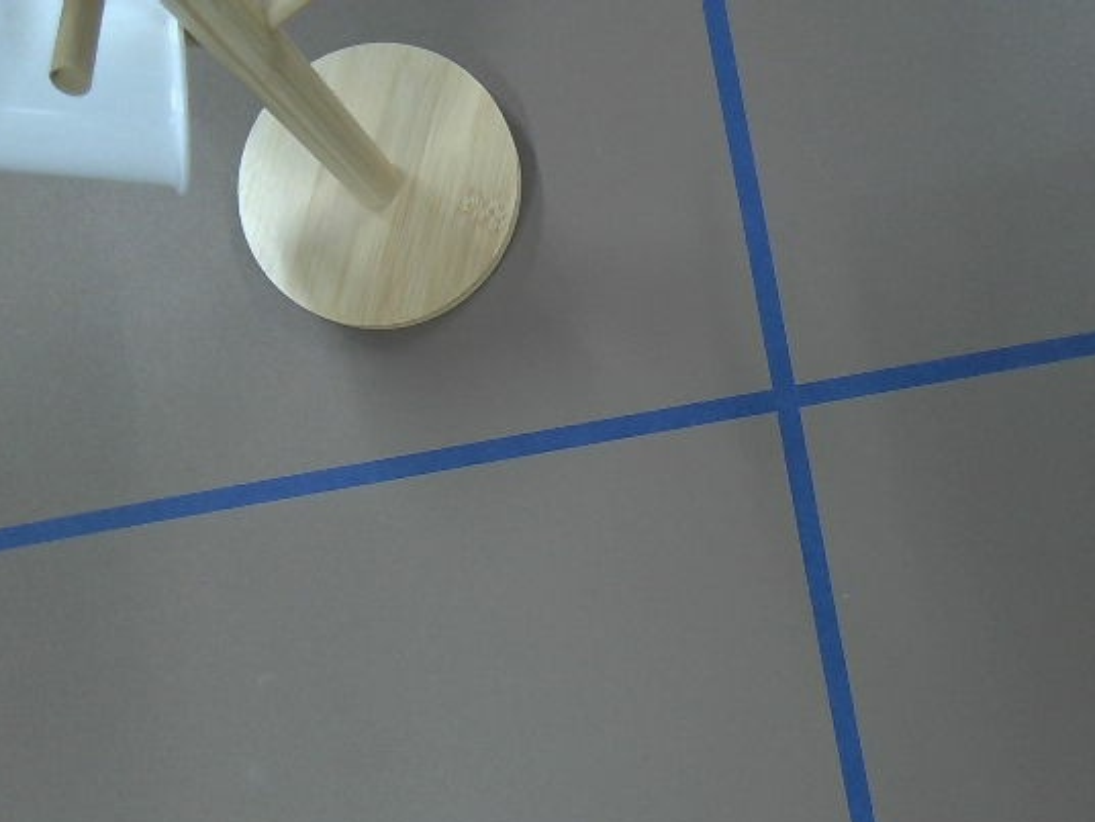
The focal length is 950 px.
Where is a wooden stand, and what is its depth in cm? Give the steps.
Location: (381, 158)
Endpoints: (239, 180), (488, 92)
Apparent size = √((488 - 239)² + (180 - 92)²) = 264 px
Real size ≈ 11.7 cm
Distance from the camera = focal length × real size / apparent size = 950 × 11.7 / 264 = 42.1 cm
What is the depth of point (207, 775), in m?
0.426
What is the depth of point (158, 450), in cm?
43.2
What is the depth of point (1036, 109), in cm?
41.1
